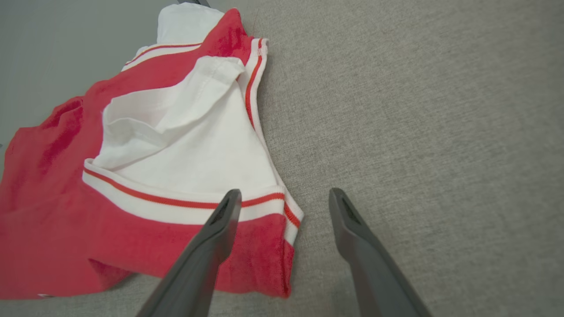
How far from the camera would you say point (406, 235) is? 0.095 m
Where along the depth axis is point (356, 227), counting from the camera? 0.081 m
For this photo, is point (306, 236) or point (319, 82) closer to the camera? point (306, 236)
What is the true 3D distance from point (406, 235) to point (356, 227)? 0.032 m
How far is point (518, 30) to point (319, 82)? 0.118 m
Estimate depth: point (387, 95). 0.124 m
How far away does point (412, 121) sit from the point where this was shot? 0.114 m
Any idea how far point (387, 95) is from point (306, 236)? 0.092 m
